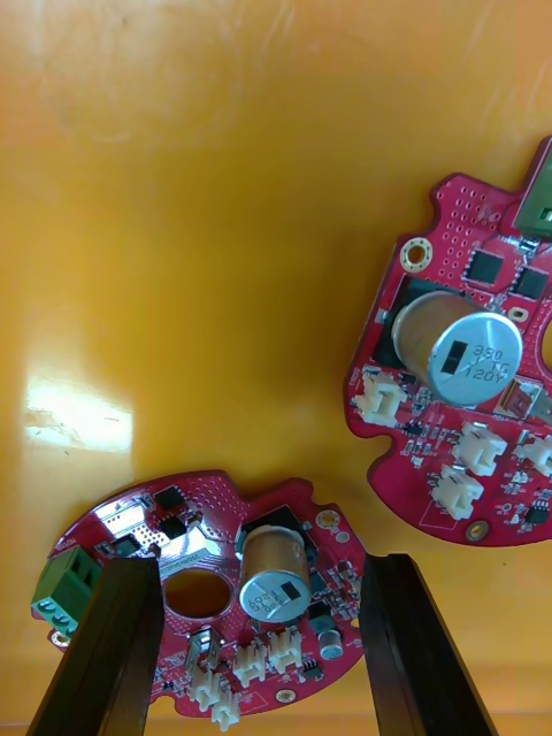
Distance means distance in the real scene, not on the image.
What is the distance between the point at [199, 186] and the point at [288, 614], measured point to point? 9.2 cm
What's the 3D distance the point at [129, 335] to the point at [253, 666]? 9.8 cm
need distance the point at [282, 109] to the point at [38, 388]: 7.1 cm
